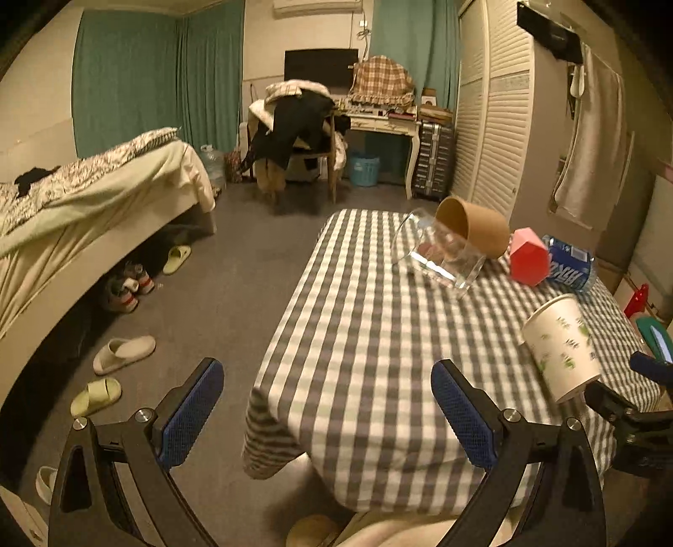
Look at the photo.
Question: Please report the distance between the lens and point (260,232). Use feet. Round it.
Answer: Approximately 5 ft

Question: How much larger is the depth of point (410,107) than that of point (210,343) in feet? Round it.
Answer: Approximately 3 ft

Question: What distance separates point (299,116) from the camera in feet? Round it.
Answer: Approximately 4 ft

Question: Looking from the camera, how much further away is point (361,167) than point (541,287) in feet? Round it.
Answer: Approximately 6 ft

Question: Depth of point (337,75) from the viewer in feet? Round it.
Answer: Approximately 6 ft

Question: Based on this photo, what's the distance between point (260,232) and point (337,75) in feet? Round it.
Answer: Approximately 6 ft

